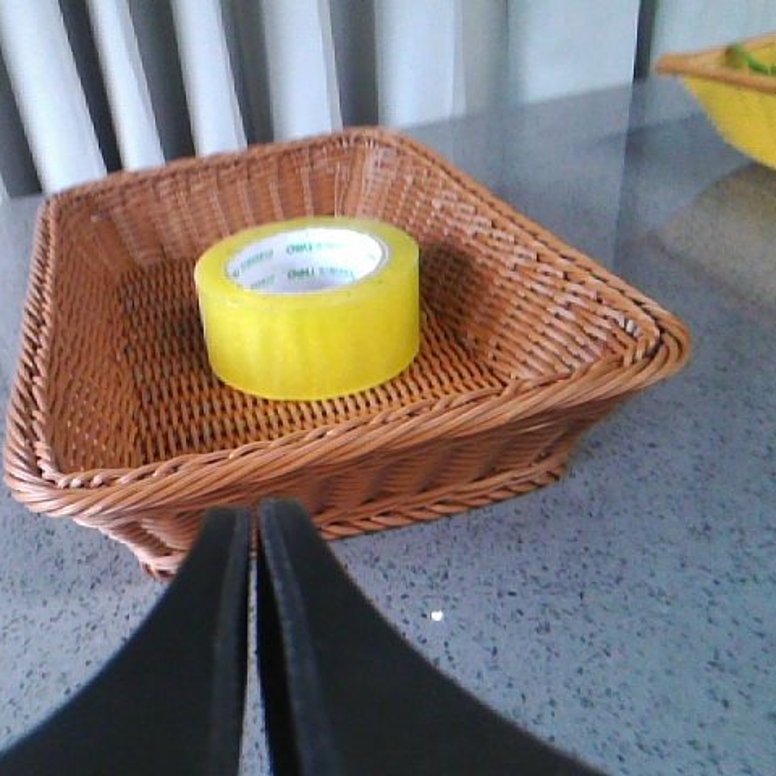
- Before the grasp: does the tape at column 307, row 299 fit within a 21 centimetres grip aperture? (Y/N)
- Y
